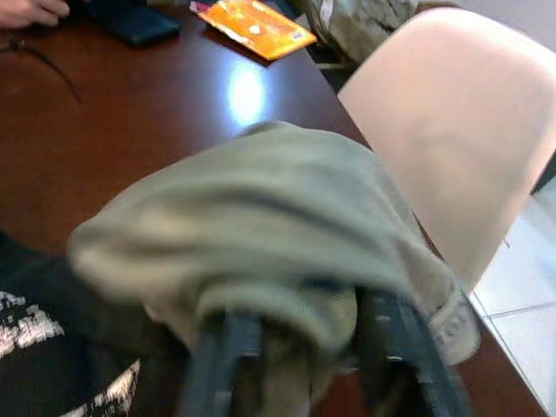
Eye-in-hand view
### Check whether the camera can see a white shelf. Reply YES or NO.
NO.

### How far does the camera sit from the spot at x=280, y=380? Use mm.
82 millimetres.

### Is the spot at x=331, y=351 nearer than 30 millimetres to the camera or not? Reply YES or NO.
NO.

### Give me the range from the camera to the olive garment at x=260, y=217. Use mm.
88 millimetres.

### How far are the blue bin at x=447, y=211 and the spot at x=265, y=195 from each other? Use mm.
No blue bin in view, so I can't say.

